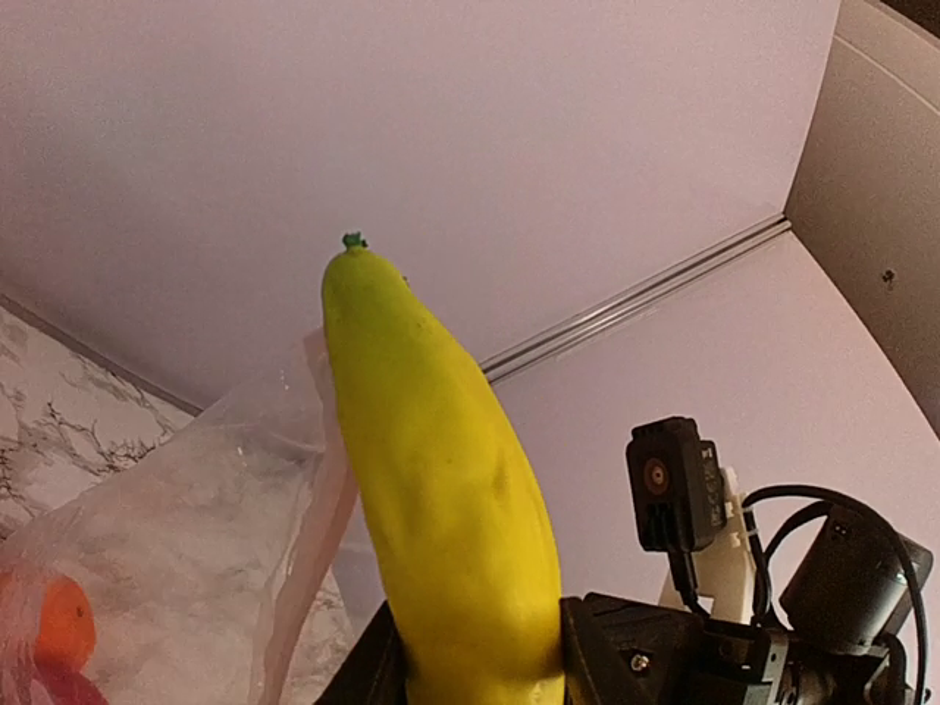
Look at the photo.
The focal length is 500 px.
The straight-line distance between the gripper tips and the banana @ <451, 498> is 0.03 m.
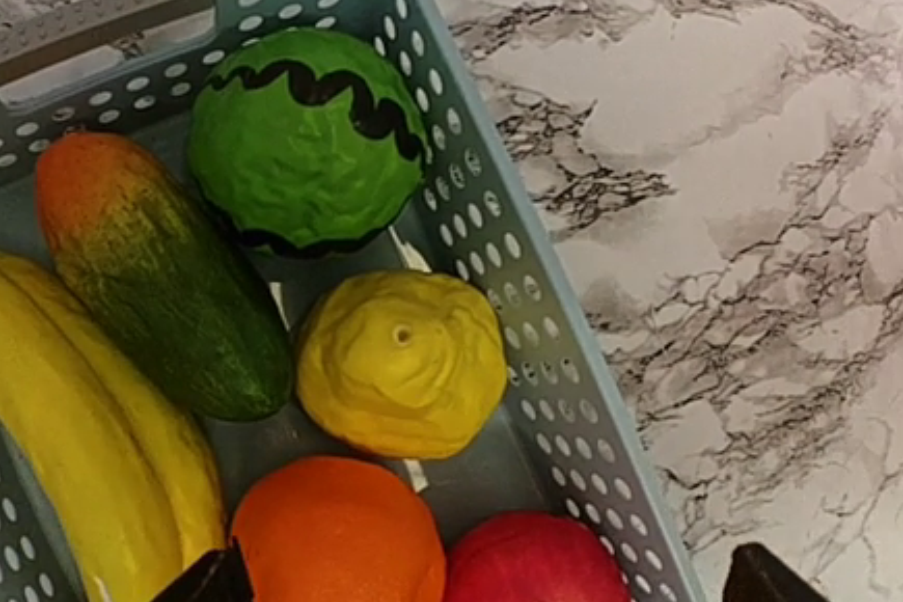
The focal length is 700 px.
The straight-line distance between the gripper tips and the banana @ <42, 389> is 0.15 m.
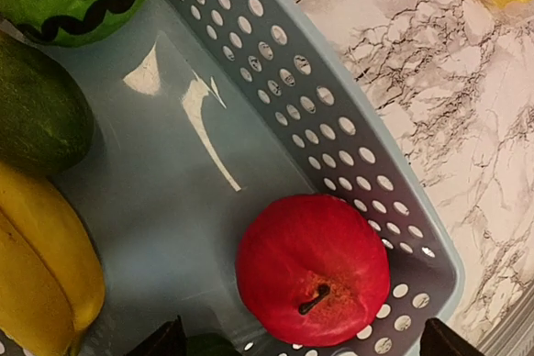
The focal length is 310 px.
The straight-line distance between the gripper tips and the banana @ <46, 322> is 0.10 m.
